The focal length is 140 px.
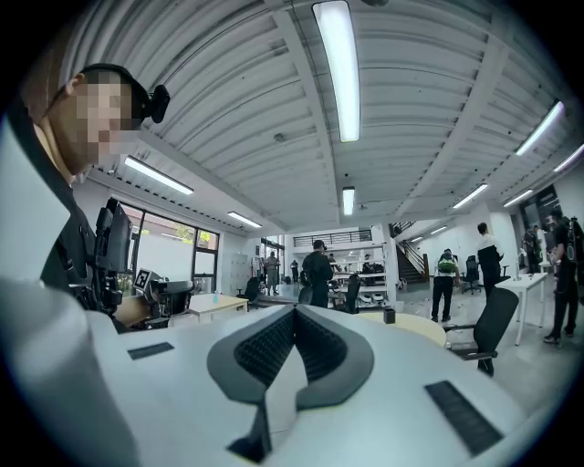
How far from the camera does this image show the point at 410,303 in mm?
3311

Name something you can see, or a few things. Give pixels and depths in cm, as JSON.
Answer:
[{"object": "pen holder", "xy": [390, 316], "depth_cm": 96.1}]

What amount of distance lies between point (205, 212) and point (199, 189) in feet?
4.675

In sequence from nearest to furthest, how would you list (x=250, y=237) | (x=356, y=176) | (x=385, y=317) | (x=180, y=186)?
(x=385, y=317), (x=180, y=186), (x=356, y=176), (x=250, y=237)

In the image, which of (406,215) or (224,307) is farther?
(406,215)

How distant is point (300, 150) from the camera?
69.12 inches

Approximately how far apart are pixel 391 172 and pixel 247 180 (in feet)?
8.672

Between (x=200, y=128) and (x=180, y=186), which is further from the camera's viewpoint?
(x=180, y=186)

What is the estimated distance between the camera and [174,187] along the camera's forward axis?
172.0 centimetres

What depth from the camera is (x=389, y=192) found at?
8.968ft

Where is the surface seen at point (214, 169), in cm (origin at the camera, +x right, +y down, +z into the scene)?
(-132.8, -111.6, 198.8)

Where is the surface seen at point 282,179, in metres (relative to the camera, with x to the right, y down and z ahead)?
(-0.218, -1.028, 2.387)

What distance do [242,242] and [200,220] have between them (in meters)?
1.970

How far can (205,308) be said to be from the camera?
1527 mm

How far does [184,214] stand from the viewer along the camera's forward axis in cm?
322.3

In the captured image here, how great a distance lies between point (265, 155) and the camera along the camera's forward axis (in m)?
1.813

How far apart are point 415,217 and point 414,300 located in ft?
8.789

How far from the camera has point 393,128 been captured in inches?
48.77
